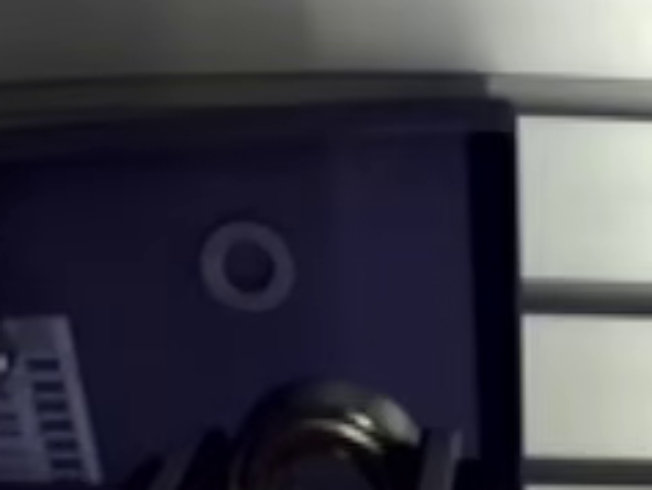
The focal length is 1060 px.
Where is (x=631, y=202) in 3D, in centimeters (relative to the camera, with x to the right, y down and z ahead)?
(7.1, -1.1, 24.1)

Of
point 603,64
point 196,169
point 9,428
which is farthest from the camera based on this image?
point 9,428

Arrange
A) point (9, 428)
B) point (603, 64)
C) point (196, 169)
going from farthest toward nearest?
point (9, 428) → point (196, 169) → point (603, 64)

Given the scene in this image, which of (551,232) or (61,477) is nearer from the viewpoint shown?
(551,232)

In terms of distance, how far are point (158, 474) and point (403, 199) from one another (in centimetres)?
10.5

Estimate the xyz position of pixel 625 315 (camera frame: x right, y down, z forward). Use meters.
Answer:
(0.074, 0.017, 0.252)

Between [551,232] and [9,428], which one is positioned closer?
[551,232]

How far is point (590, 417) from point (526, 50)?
0.096 metres

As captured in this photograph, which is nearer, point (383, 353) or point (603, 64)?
point (603, 64)

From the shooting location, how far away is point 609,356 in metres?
0.256

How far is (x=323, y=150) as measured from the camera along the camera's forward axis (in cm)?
24.4

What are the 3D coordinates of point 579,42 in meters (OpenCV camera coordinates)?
(0.056, -0.046, 0.231)

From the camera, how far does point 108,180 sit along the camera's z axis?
25.6 centimetres

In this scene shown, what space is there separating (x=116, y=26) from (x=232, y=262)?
0.211 ft

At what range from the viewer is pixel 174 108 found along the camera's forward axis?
253 millimetres

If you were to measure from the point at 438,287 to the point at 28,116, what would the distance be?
113 mm

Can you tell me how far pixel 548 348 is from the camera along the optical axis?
0.258 meters

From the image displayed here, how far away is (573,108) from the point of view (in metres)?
0.241

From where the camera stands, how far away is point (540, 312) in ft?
0.844

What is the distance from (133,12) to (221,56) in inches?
0.97

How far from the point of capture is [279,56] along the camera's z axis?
24.4cm

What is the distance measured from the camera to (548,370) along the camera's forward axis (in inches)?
10.23
